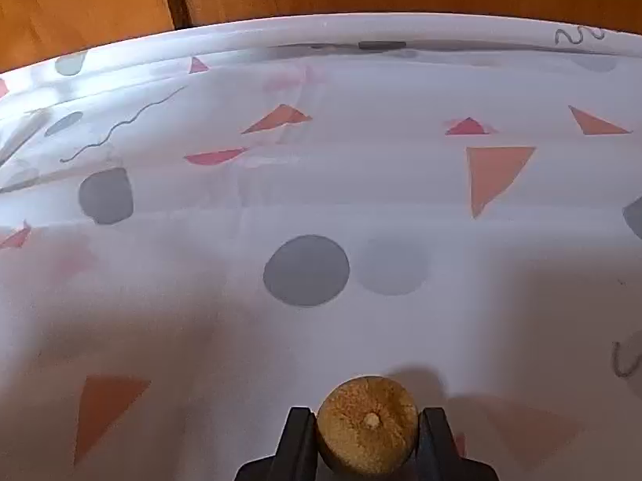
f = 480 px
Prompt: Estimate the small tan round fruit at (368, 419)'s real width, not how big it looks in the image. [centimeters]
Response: 2.4 centimeters

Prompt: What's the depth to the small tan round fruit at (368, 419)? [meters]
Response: 0.110 meters or so.

